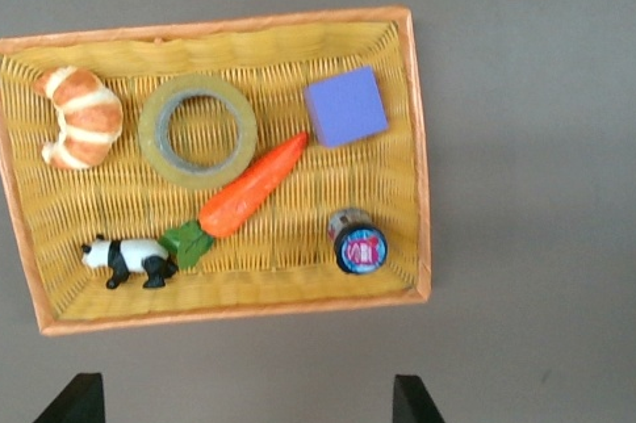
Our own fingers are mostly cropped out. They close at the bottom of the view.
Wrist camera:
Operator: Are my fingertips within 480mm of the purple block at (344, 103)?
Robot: Yes
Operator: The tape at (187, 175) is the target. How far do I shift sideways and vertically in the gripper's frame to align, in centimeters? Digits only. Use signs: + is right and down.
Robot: [-8.0, -7.1]
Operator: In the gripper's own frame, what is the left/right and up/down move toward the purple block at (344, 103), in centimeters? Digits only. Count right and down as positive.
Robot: [6.9, -13.7]
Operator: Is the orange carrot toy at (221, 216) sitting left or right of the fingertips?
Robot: left
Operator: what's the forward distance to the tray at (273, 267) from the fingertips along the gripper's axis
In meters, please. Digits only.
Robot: 0.394
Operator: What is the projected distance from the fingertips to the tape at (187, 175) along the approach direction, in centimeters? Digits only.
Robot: 33.4
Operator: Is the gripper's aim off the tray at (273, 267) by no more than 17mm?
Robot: No
